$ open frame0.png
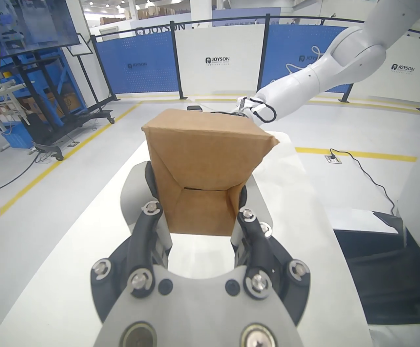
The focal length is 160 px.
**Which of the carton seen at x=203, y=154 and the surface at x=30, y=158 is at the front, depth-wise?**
carton seen at x=203, y=154

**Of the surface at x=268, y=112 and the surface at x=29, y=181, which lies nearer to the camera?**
surface at x=268, y=112

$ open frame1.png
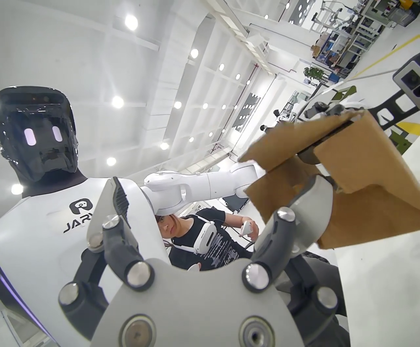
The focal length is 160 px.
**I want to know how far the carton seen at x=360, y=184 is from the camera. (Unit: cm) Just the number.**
8.9

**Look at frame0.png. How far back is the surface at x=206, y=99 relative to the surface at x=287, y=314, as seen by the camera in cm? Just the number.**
285.0

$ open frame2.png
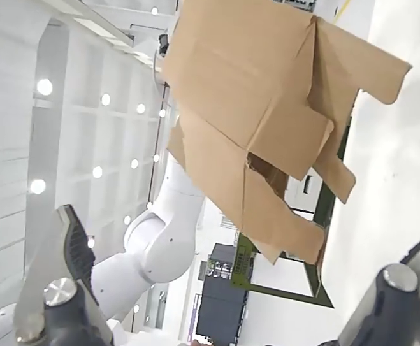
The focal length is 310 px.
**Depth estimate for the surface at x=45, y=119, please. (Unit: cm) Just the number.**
501.2

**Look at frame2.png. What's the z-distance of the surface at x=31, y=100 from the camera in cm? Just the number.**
465.3

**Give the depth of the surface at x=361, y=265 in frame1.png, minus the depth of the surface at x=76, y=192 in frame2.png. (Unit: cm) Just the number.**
-539.2

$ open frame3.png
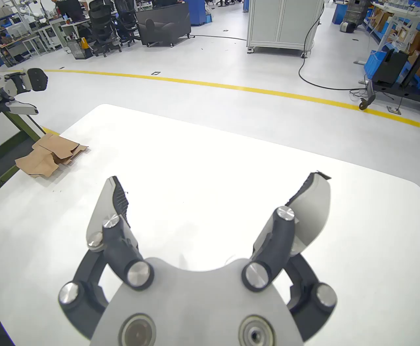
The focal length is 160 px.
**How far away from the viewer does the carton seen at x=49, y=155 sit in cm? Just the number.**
41.9

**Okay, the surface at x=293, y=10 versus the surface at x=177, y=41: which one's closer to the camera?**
surface at x=293, y=10

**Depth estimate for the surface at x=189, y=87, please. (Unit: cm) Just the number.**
191.2

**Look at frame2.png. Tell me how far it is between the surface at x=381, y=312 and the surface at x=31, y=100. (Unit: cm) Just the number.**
540.1

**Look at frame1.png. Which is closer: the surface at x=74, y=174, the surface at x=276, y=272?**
surface at x=276, y=272

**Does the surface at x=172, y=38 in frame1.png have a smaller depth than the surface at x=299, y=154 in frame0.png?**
no

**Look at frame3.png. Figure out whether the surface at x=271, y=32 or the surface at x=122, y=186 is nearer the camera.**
surface at x=122, y=186

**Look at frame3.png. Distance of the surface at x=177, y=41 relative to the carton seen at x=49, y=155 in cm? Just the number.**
374.9

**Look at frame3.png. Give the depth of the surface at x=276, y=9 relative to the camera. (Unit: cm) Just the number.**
200.4

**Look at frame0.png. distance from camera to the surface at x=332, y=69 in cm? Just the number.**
32.1

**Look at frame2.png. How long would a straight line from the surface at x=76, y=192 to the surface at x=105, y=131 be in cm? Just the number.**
132.5

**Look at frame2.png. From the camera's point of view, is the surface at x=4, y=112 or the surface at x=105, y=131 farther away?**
surface at x=105, y=131

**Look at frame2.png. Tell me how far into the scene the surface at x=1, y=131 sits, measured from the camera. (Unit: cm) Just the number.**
430.7

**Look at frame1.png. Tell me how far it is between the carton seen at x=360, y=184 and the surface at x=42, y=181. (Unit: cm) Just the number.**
51.6

